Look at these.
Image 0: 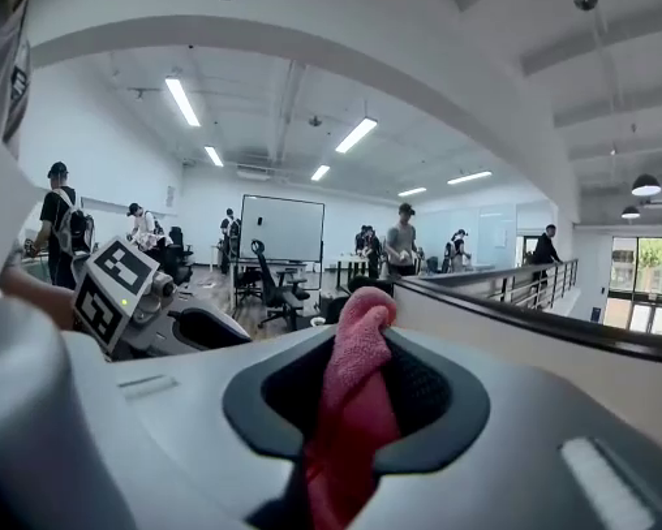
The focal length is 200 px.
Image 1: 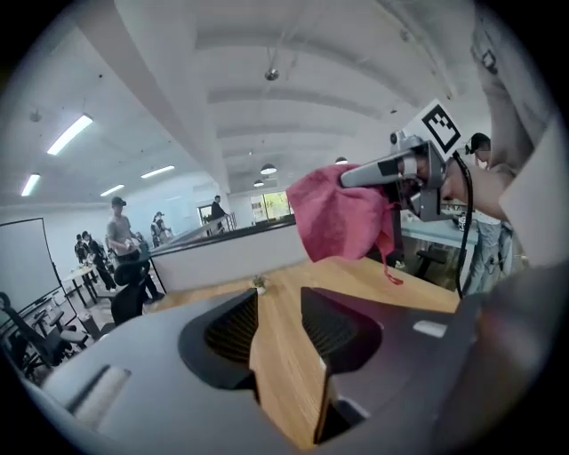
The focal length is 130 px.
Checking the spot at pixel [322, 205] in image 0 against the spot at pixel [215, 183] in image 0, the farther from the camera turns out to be the spot at pixel [215, 183] in image 0.
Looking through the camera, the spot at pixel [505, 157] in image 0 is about 4.3 feet away.
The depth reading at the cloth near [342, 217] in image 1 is 0.6 feet.
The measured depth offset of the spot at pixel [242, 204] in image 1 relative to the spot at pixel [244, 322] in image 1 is 18.2 feet.
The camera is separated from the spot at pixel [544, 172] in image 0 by 5.0 feet.
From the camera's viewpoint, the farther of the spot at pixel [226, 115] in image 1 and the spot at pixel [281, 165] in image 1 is the spot at pixel [281, 165] in image 1.
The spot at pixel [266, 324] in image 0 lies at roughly 8.5 feet from the camera.
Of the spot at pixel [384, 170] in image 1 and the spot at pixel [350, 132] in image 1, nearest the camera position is the spot at pixel [384, 170] in image 1.
